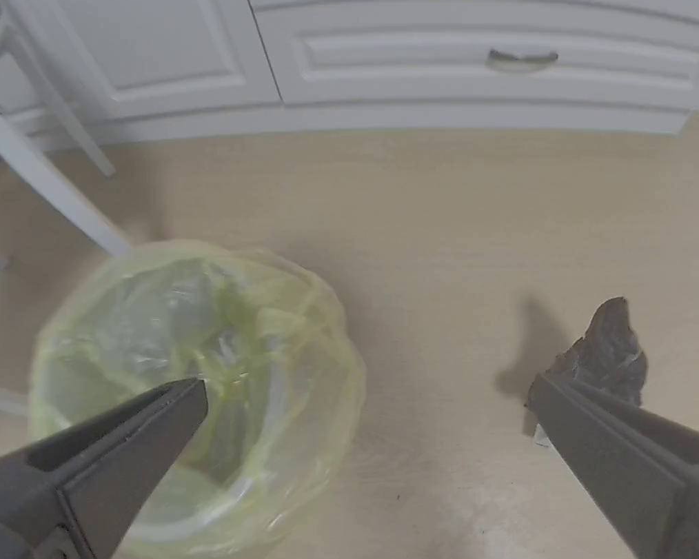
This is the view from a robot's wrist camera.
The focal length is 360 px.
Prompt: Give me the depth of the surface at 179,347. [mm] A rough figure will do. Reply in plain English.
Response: 309 mm from the camera.

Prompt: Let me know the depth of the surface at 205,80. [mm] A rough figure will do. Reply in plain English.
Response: About 530 mm.

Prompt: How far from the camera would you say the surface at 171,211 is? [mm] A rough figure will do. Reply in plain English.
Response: It's 609 mm away.

